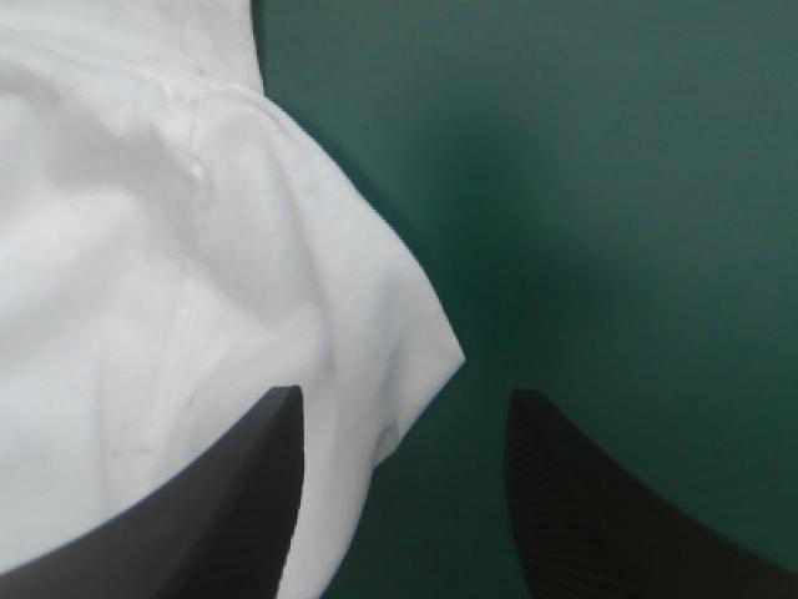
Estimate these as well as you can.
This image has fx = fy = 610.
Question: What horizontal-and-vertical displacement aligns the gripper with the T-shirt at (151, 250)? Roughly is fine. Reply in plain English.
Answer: 3 inches left and 1 inch up to line up with the T-shirt at (151, 250).

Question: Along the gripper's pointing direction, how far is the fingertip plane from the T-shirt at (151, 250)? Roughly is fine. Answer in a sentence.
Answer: I'd say 3 inches.

